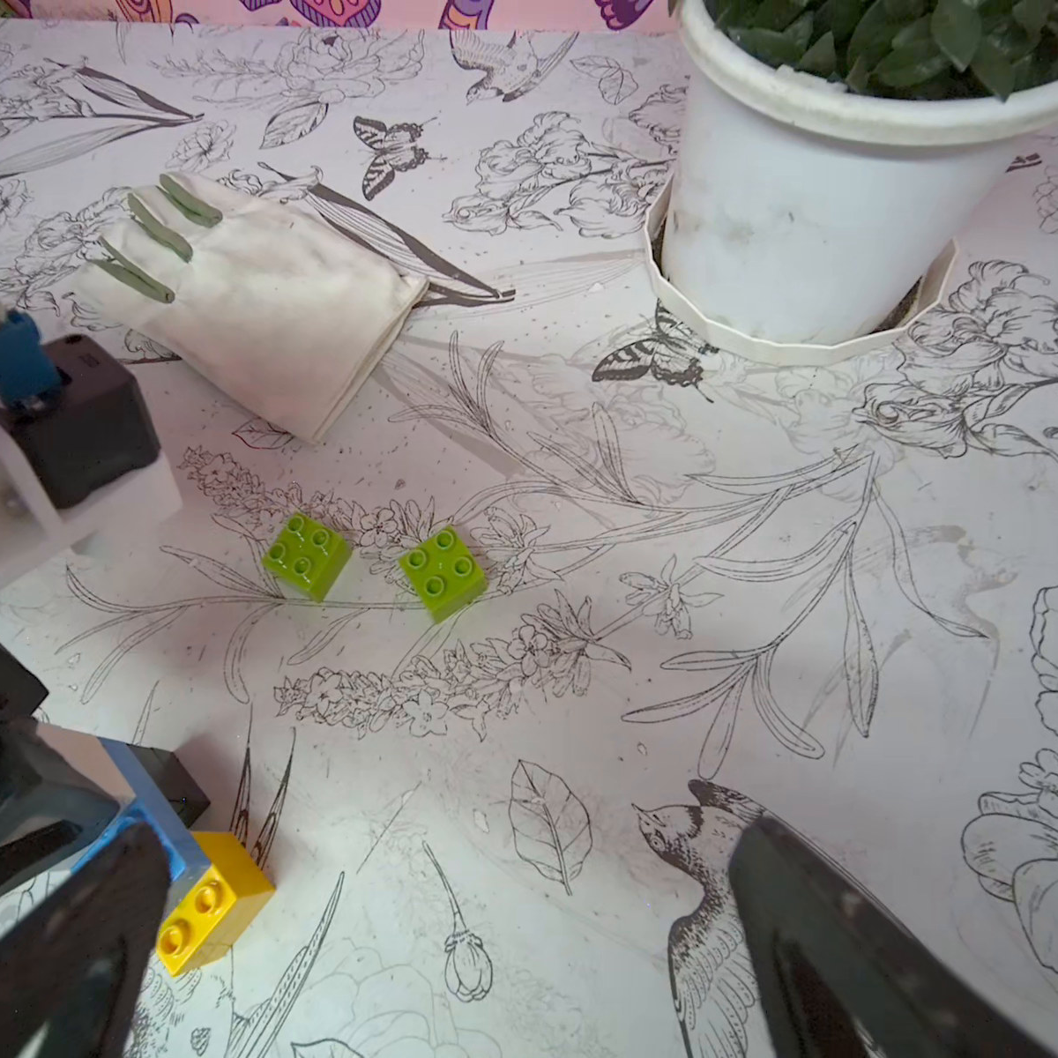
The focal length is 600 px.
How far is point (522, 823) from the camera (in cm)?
25.3
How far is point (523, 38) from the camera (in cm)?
49.8
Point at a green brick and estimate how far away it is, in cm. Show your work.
Position in the image: (447, 578)
Edges: (423, 543), (464, 604)
Apparent span = sqrt((464 - 423)**2 + (604 - 543)**2) = 73 px
Actual span ~ 3.5 cm
Depth = focal length * actual span / apparent span = 600 * 3.5 / 73 = 28.8 cm
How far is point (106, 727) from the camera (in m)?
0.294
